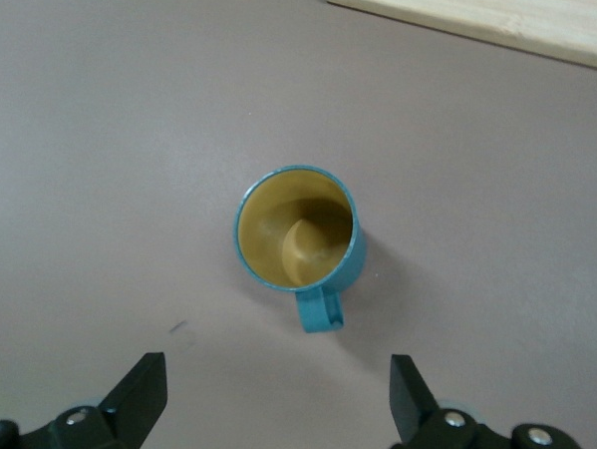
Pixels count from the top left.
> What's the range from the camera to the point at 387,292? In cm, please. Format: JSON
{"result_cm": 31.3}
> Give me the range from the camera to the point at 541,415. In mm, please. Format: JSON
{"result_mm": 264}
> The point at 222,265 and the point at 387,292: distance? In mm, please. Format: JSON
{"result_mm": 150}
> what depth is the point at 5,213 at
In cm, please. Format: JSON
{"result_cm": 44.5}
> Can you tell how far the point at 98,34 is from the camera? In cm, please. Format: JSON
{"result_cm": 48.6}
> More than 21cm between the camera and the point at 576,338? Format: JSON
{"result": true}
